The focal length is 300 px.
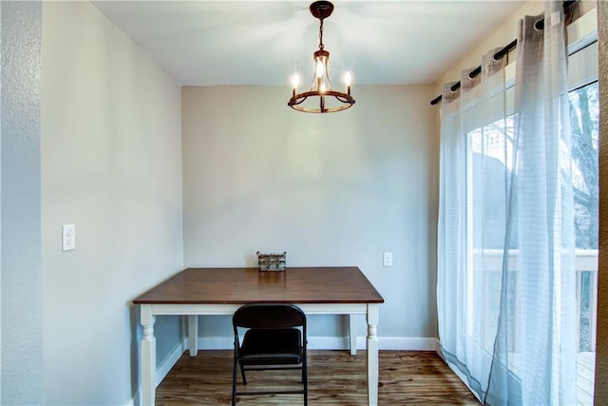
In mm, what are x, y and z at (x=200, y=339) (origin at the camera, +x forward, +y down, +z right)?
(2701, 1219, -918)

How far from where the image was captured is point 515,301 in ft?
5.03

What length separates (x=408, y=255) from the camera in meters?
2.68

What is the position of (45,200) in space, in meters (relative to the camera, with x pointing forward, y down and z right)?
(1.26, -0.01, -1.08)

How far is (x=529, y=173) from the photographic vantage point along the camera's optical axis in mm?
1425

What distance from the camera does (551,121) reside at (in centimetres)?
131

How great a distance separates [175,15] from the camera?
65.7 inches

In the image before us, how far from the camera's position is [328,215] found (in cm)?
268

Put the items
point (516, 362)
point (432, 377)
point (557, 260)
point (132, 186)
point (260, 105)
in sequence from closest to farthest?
point (557, 260)
point (516, 362)
point (132, 186)
point (432, 377)
point (260, 105)

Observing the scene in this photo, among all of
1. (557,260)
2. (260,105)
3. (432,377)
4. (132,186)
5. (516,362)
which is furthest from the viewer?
(260,105)

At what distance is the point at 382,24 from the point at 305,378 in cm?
212

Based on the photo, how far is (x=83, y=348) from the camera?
4.83 feet

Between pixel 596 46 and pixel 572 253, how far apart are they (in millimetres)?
843

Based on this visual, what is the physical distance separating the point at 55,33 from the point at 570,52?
2234 mm

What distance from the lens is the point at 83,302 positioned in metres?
1.47

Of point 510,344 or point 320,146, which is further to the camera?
point 320,146

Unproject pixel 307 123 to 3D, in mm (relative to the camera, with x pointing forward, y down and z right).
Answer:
(2654, -699, 29)

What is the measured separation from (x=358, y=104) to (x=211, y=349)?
2524 mm

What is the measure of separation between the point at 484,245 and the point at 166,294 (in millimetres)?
1976

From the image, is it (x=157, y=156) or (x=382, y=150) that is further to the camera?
(x=382, y=150)

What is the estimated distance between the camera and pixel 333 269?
8.45ft

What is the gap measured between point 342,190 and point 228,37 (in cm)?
145

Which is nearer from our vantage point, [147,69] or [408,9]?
[408,9]
